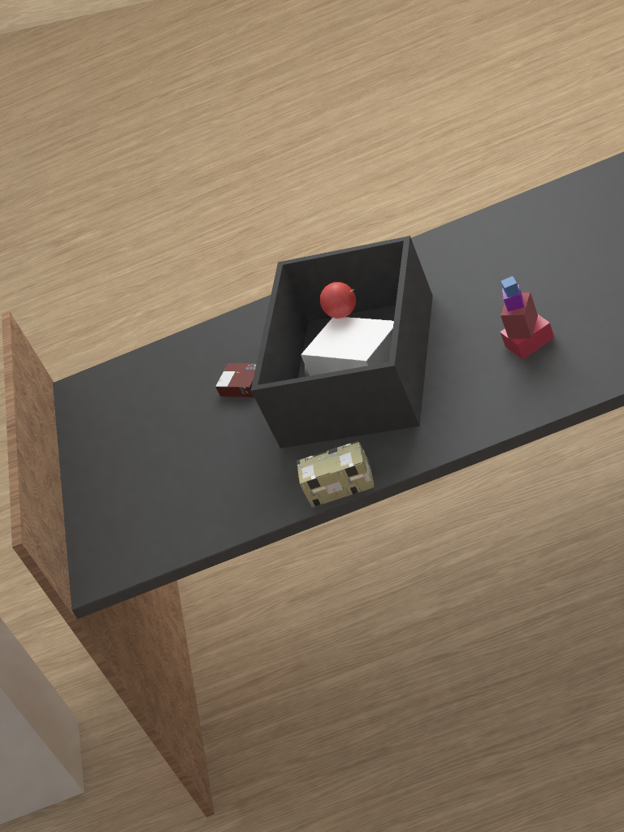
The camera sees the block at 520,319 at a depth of 3.07 m.
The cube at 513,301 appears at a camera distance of 3.06 m.
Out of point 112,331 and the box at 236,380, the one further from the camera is point 112,331.
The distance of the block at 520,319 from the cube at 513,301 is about 0.04 m.
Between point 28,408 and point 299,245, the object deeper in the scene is point 299,245.
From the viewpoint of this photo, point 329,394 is 3.06 m away.
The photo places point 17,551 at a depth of 2.92 m.
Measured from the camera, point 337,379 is 3.02 m away.
